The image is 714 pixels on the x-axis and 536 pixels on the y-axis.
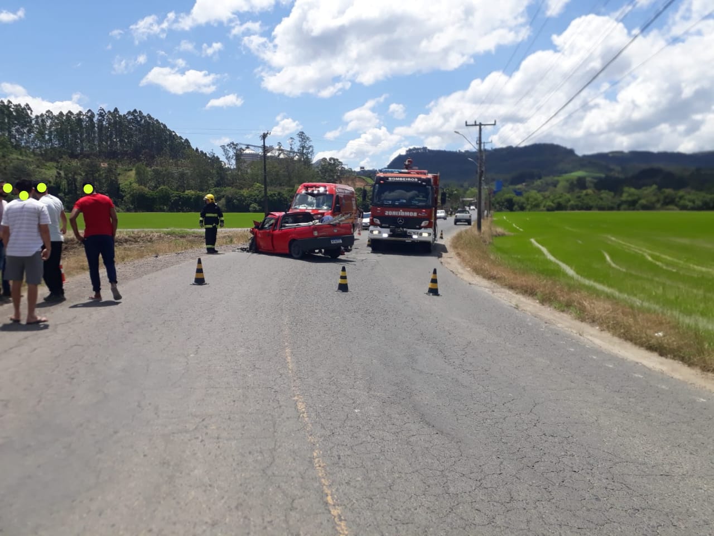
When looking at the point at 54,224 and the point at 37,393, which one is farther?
the point at 54,224

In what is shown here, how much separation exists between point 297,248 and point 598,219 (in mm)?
47292

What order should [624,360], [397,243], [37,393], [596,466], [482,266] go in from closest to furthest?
[596,466]
[37,393]
[624,360]
[482,266]
[397,243]

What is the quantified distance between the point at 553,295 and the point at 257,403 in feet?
32.6

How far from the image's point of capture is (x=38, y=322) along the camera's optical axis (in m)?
8.09

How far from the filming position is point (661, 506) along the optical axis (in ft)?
12.3

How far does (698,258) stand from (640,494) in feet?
120

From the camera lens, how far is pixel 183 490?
3.62 metres

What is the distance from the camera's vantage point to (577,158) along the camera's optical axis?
11516mm

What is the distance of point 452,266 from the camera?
2119 centimetres

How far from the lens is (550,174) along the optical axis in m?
16.2

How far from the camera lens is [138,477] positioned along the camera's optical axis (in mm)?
3766

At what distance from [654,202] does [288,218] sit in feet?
38.0

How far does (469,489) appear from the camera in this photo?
3.83 metres

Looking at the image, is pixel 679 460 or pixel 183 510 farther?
pixel 679 460

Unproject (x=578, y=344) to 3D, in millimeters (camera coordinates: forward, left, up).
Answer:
(8875, -3438, -1189)

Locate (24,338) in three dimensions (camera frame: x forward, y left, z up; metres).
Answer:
(7.31, 4.25, -0.90)

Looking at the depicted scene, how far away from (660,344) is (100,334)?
26.9 feet

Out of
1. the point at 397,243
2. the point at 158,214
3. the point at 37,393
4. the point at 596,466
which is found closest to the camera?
the point at 596,466

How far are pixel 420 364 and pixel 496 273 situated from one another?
440 inches

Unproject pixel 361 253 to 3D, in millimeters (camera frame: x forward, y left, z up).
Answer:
(24016, -199, 620)

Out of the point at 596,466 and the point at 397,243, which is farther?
the point at 397,243

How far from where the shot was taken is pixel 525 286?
49.1ft
